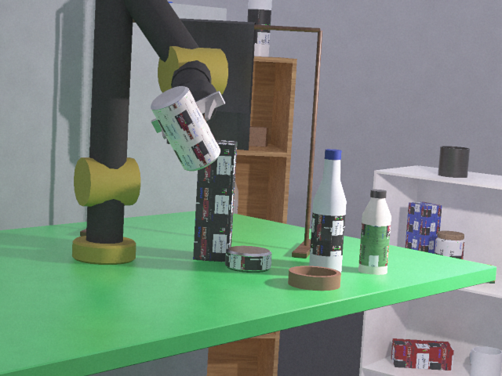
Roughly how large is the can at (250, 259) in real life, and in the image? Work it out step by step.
Actual size ≈ 8.3 cm
Endpoints: (225, 259), (271, 259)
Size in the image = 271 − 225 = 46 px
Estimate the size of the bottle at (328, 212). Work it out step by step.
Actual size ≈ 21.3 cm
Endpoints: (325, 266), (333, 149)
Size in the image = √((333 − 325)² + (266 − 149)²) = 117 px
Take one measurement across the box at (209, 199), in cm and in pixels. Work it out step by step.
Actual size ≈ 7.0 cm
Endpoints: (196, 199), (233, 201)
Size in the image = √((233 − 196)² + (201 − 199)²) = 37 px
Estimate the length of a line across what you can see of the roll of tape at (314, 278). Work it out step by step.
Actual size ≈ 8.8 cm
Endpoints: (289, 276), (340, 280)
Size in the image = √((340 − 289)² + (280 − 276)²) = 51 px
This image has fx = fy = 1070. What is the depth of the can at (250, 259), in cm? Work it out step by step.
Depth = focal length × actual size / size in the image = 1070 × 8.3 / 46 = 193.1 cm
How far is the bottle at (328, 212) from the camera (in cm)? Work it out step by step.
Depth = focal length × actual size / size in the image = 1070 × 21.3 / 117 = 194.8 cm
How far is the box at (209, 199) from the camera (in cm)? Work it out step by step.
Depth = focal length × actual size / size in the image = 1070 × 7.0 / 37 = 202.4 cm
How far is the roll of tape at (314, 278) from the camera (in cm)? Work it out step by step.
Depth = focal length × actual size / size in the image = 1070 × 8.8 / 51 = 184.6 cm
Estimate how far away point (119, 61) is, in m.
1.92
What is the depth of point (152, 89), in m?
2.48
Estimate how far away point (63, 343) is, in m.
1.43
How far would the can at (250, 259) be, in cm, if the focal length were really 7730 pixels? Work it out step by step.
Depth = focal length × actual size / size in the image = 7730 × 8.3 / 46 = 1394.8 cm
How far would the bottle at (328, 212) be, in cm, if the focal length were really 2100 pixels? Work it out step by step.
Depth = focal length × actual size / size in the image = 2100 × 21.3 / 117 = 382.3 cm
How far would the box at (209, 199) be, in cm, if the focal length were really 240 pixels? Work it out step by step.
Depth = focal length × actual size / size in the image = 240 × 7.0 / 37 = 45.4 cm
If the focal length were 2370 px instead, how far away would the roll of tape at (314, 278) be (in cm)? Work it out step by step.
Depth = focal length × actual size / size in the image = 2370 × 8.8 / 51 = 408.9 cm
